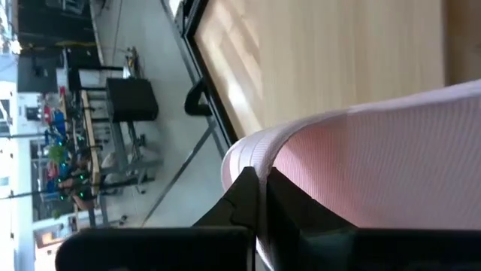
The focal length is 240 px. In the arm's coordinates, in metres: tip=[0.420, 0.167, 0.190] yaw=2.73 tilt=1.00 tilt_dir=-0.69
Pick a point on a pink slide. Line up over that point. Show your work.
Pink slide: pixel (381, 158)
Where the gripper would land: (323, 167)
Gap right in the image ≈ 0.020 m
Gap up in the image ≈ 0.006 m
Image right, in the arm's axes = (cos(yaw), sin(yaw)) = (cos(2.73), sin(2.73)) = (-0.916, 0.400)
Image up, in the arm's axes = (-sin(yaw), cos(yaw)) = (-0.400, -0.916)
Move = gap right × image right + gap up × image up = 0.020 × (-0.916, 0.400) + 0.006 × (-0.400, -0.916) = (-0.021, 0.003) m
Goal = tip + move = (0.420, 0.167) + (-0.021, 0.003) = (0.399, 0.170) m
Length of the move = √((-0.021)² + 0.003²) = 0.021 m
Lined up to begin with (within 0.02 m)? 0.021 ≥ 0.02, so no
